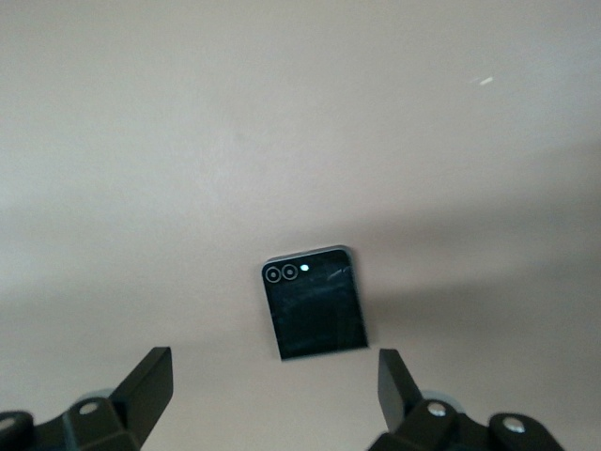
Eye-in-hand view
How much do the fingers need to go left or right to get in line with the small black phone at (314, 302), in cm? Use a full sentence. I need to move sideways to line up with the small black phone at (314, 302), and the move is 2.1 cm to the right.
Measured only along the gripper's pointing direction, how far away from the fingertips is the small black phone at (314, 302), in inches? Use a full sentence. In the gripper's forward direction, the gap from the tips to the small black phone at (314, 302) measures 4.9 in.
